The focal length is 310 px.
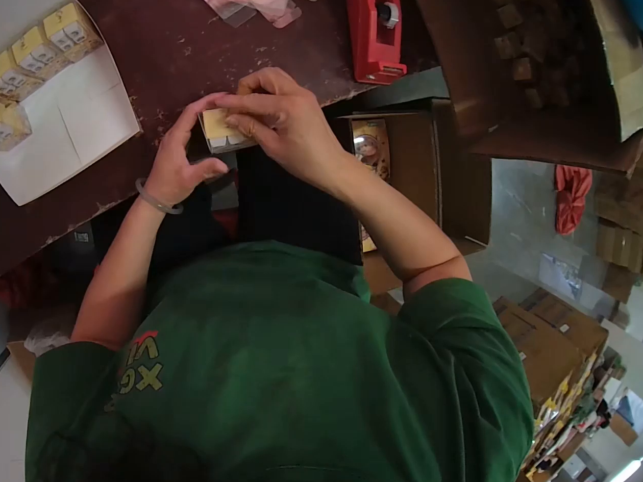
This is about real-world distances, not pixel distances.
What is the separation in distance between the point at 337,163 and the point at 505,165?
1.34 metres

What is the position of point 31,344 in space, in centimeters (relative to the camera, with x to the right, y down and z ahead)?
(-65.4, 26.7, 46.9)

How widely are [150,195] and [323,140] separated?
0.656ft

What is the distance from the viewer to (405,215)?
0.35 m

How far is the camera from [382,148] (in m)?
0.86

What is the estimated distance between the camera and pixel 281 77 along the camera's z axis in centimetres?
26.6

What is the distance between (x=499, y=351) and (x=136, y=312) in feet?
1.26

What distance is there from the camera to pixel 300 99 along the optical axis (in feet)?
0.87

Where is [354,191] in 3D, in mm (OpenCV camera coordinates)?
(34, -49, 312)

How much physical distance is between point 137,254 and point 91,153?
0.15 metres

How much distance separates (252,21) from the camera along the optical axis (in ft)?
1.11

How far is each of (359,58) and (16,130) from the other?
1.556 feet

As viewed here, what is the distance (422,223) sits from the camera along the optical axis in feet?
1.19

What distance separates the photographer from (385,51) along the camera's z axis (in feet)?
1.20

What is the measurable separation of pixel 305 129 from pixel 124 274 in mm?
257

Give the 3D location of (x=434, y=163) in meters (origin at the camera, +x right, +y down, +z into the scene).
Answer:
(0.283, -0.180, 0.715)

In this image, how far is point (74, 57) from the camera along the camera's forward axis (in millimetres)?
253

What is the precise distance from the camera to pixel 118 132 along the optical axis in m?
0.31
